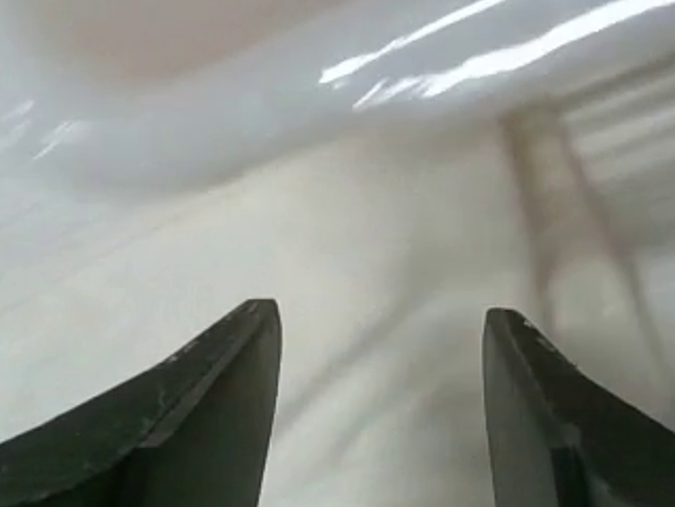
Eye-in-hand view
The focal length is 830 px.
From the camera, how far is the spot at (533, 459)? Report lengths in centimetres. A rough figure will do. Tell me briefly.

9 cm or so.

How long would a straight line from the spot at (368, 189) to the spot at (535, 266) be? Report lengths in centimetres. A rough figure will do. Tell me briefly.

I'd say 4 cm.

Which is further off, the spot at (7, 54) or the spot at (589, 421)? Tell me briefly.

The spot at (7, 54) is farther.

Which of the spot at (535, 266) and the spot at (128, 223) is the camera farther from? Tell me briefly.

The spot at (128, 223) is more distant.

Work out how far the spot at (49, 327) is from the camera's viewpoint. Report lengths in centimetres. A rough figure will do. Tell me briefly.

It's 26 cm away.

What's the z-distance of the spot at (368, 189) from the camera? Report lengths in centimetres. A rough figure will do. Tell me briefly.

It's roughly 20 cm from the lens.

